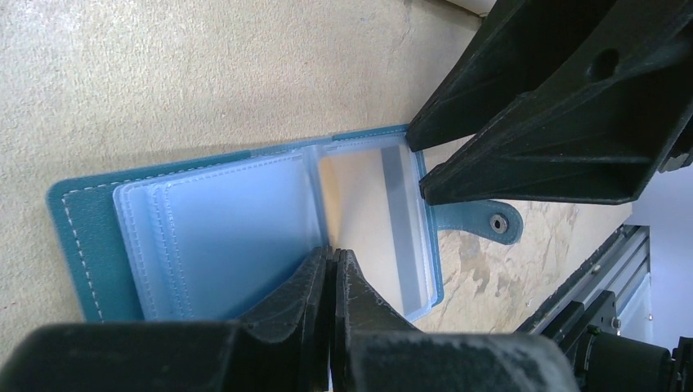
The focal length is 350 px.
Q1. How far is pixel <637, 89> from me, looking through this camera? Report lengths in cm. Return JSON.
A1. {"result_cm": 11.5}

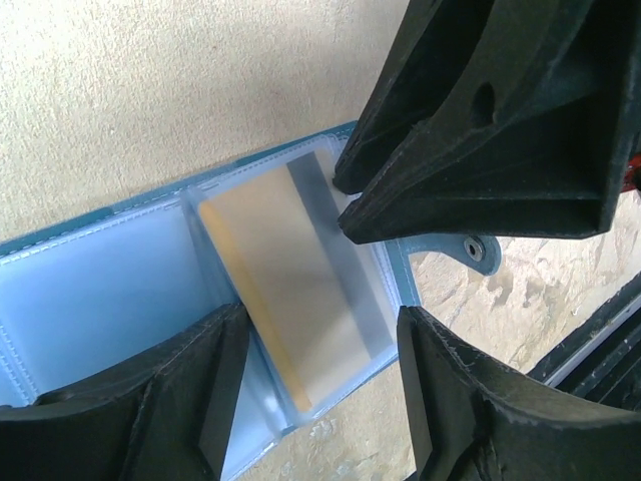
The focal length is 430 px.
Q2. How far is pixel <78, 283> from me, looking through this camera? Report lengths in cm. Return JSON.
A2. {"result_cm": 12.2}

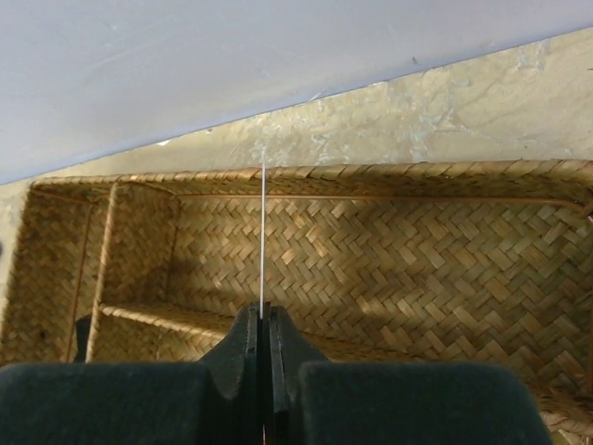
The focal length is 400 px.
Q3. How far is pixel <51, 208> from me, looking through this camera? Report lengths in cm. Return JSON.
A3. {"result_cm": 30.5}

